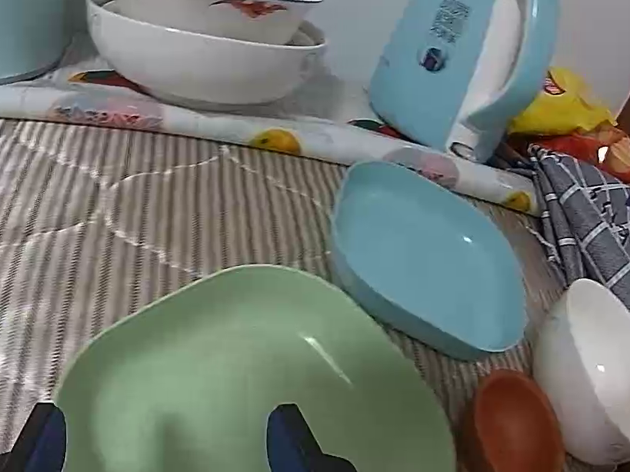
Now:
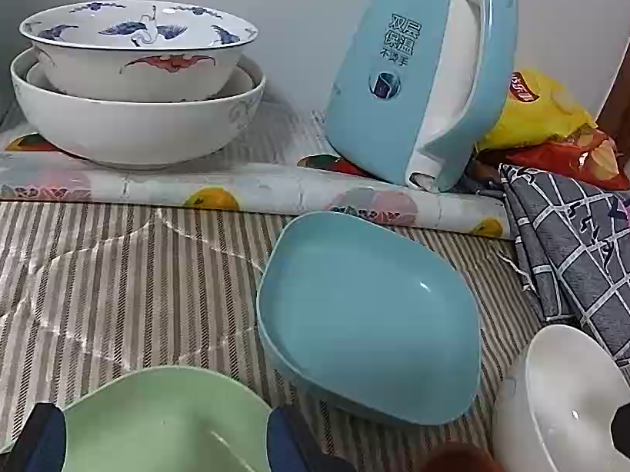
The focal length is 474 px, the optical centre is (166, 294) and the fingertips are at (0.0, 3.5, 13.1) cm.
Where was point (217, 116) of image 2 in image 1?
[288, 63]
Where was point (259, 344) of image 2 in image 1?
[328, 269]
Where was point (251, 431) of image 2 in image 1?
[339, 333]
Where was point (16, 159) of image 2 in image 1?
[84, 87]
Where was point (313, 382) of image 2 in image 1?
[384, 299]
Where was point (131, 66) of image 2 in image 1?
[215, 7]
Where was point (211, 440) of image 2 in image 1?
[297, 339]
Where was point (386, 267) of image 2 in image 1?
[436, 219]
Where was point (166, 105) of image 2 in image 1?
[247, 44]
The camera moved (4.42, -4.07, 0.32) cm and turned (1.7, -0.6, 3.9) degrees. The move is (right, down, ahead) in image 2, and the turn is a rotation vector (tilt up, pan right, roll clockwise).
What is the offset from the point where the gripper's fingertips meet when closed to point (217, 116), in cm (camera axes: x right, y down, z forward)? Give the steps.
In image 1: (288, 63)
Lens distortion: too large to triangulate
Estimated depth: about 28.7 cm
Right of the camera: about 3.2 cm
Down from the camera: about -11.4 cm
Offset = (right, down, depth) - fingertips = (3.2, -11.4, 28.7) - (0.0, 3.5, 13.1) = (3.2, -14.9, 15.6) cm
Between the fingers? no
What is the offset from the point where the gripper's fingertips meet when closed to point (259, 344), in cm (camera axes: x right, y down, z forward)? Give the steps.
In image 1: (328, 269)
Lens distortion: too large to triangulate
Estimated depth: about 26.3 cm
Right of the camera = (x - centre x) * depth / focal length = (259 - 166) * 26.3 / 474 = 5.2 cm
Down from the camera = (y - centre y) * depth / focal length = (344 - 294) * 26.3 / 474 = 2.8 cm
Offset = (right, down, depth) - fingertips = (5.2, 2.8, 26.3) - (0.0, 3.5, 13.1) = (5.2, -0.7, 13.2) cm
Between the fingers? no
